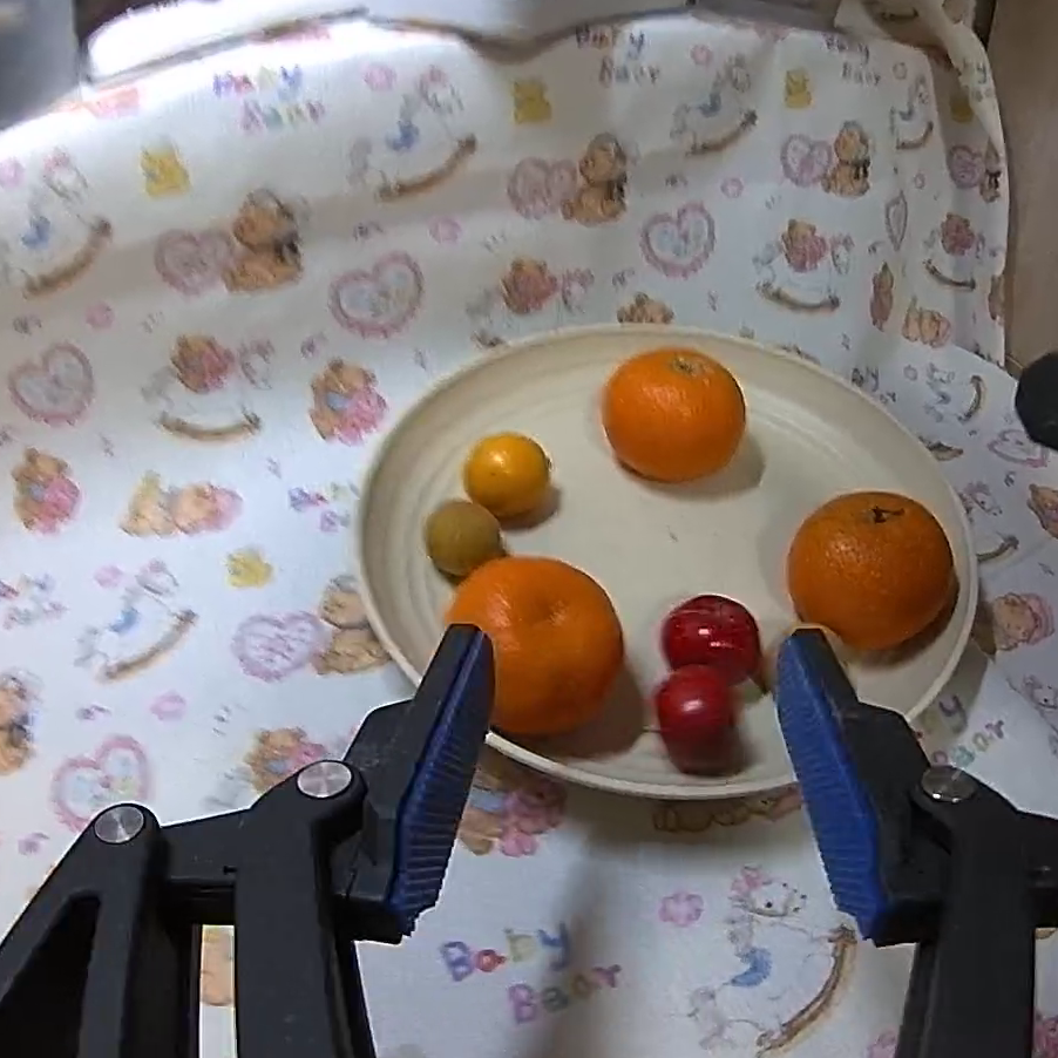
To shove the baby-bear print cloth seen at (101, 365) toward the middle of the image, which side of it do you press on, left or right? left
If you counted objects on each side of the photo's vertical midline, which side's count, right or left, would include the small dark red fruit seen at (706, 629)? right
